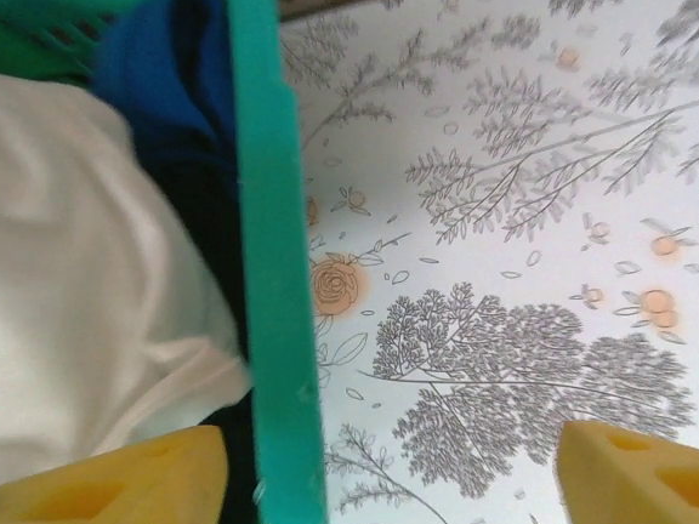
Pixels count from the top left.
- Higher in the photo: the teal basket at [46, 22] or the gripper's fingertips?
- the teal basket at [46, 22]
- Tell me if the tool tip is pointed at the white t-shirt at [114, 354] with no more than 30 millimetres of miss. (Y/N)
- N
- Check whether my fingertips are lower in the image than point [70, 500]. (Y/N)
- N
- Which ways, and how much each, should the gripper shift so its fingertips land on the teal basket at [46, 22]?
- 120 millimetres left, 79 millimetres up, 116 millimetres forward
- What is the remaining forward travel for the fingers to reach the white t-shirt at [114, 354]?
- approximately 20 millimetres
